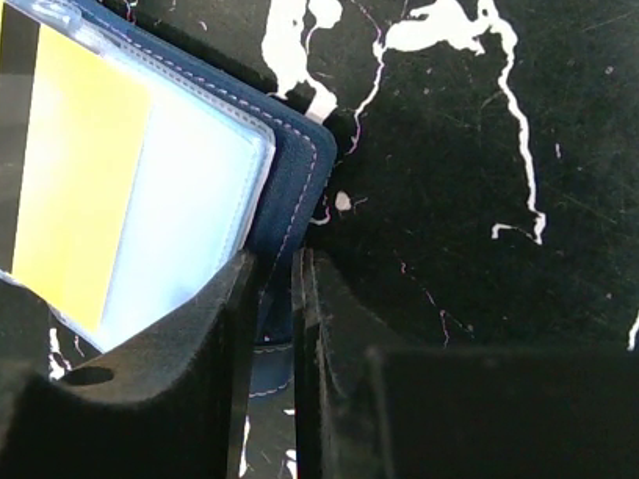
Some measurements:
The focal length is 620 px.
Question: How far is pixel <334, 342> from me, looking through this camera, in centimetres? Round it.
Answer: ~9 cm

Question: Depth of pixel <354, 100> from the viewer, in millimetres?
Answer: ~129 mm

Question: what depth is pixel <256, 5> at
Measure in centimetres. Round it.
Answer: ~13 cm

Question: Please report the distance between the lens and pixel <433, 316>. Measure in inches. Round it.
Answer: ~6 in

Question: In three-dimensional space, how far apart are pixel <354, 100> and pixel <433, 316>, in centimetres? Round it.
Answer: ~5 cm

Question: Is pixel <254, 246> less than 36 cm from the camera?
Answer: yes

